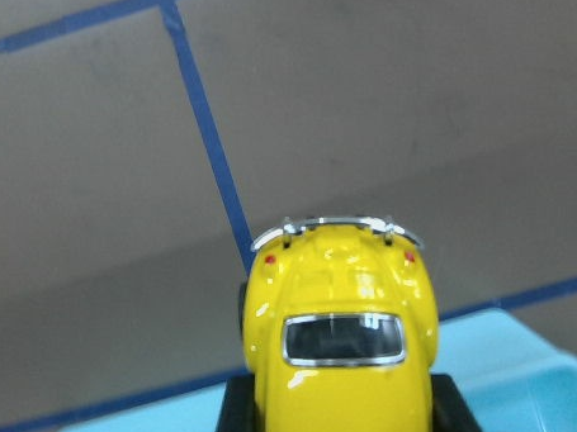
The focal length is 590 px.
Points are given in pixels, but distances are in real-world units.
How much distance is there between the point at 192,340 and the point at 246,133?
136mm

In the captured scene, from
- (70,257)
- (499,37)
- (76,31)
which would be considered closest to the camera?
(499,37)

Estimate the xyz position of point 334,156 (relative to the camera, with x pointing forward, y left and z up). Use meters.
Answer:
(0.348, -0.027, 0.036)

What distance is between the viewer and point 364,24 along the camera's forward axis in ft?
1.094

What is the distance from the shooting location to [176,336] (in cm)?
37.8

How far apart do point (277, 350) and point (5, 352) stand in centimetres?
32.1

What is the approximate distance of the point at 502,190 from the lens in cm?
34.2

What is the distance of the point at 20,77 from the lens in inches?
14.13

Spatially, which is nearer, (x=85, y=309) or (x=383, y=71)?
(x=383, y=71)

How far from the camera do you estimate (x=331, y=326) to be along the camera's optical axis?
13.3 cm

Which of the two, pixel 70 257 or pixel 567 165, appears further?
pixel 70 257

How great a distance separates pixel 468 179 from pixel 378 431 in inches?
9.59

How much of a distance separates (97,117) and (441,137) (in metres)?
0.208

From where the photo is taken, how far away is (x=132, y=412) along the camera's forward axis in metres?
0.387

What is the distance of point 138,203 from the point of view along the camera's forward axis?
365 millimetres

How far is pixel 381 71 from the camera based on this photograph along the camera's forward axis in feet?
1.106

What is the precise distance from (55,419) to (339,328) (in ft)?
1.085

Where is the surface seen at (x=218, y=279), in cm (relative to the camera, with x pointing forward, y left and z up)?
(36.9, 4.3, -3.9)

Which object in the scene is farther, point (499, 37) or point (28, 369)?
point (28, 369)

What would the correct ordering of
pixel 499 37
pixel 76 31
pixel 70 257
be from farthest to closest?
pixel 70 257 → pixel 76 31 → pixel 499 37

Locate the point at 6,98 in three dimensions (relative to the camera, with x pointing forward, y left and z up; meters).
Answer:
(0.362, 0.174, 0.073)

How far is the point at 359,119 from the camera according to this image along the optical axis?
0.343 metres

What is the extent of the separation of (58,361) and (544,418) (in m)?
0.308
